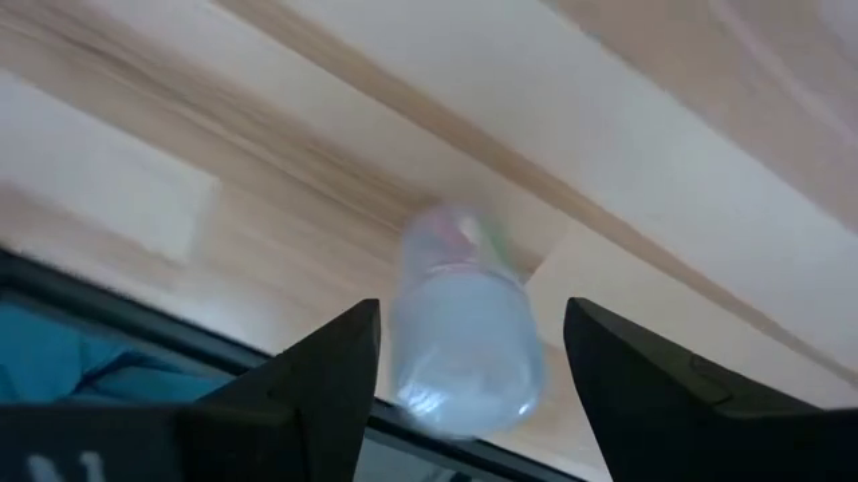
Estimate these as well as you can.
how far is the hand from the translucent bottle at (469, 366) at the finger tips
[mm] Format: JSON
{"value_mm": 18}
